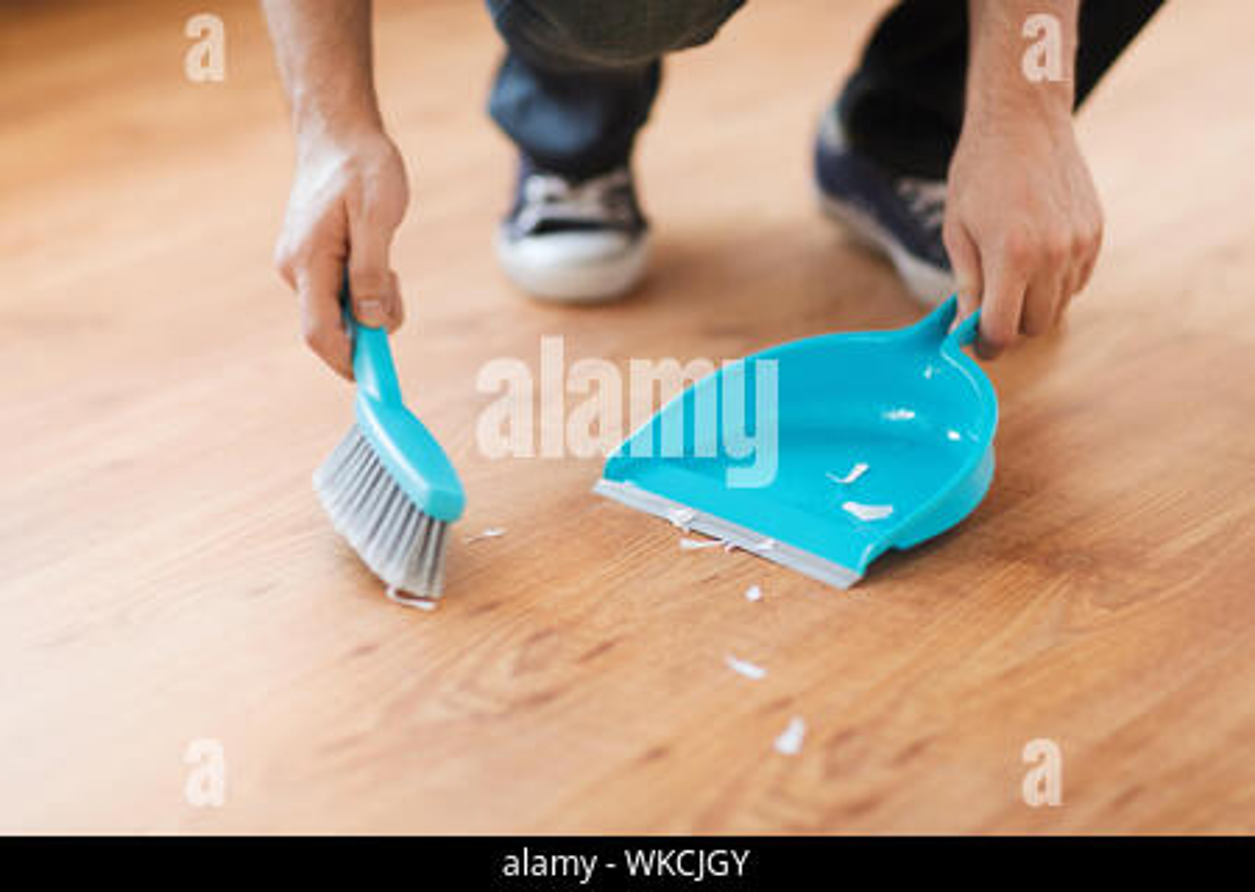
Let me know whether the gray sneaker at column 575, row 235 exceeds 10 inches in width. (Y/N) N.
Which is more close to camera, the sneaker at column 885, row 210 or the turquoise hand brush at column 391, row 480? The turquoise hand brush.
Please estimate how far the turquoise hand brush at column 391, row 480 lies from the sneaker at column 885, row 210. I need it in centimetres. Roughly 55.7 centimetres.
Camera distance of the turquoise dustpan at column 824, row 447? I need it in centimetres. Roughly 131.2 centimetres.
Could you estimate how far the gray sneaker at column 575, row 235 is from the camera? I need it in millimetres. Roughly 1568 millimetres.
